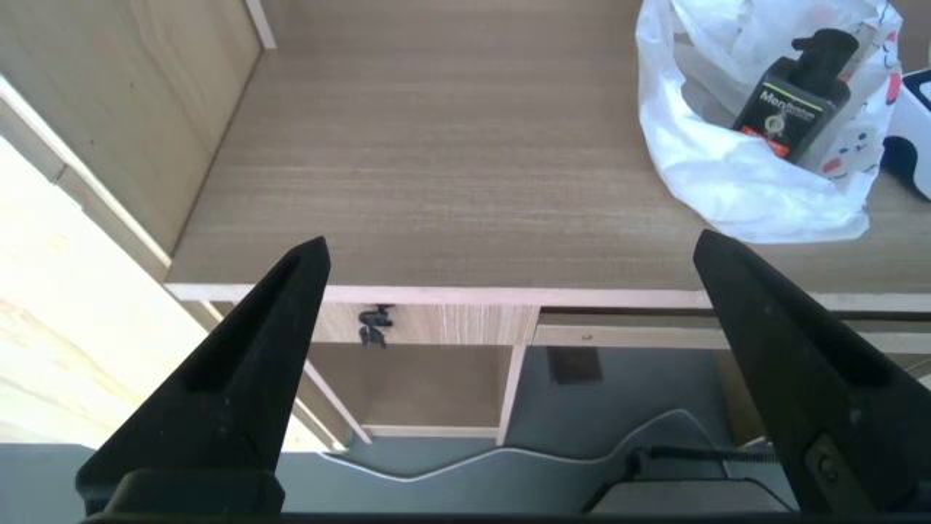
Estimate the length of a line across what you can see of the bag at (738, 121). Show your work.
Real size ≈ 21.3 cm
Endpoints: (640, 121), (889, 121)
Apparent size = 889 - 640 = 249 px
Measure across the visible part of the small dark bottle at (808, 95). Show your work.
Real size ≈ 6.0 cm
Endpoints: (773, 66), (833, 116)
Apparent size = √((833 - 773)² + (116 - 66)²) = 78 px
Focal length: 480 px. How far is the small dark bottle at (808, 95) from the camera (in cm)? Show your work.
Distance from the camera = focal length · real size / apparent size = 480 · 6.0 / 78 = 36.9 cm
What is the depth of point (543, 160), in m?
0.456
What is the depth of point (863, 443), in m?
0.074
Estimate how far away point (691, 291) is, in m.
0.379
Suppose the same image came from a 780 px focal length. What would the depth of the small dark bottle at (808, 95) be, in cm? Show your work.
Distance from the camera = focal length · real size / apparent size = 780 · 6.0 / 78 = 60.0 cm
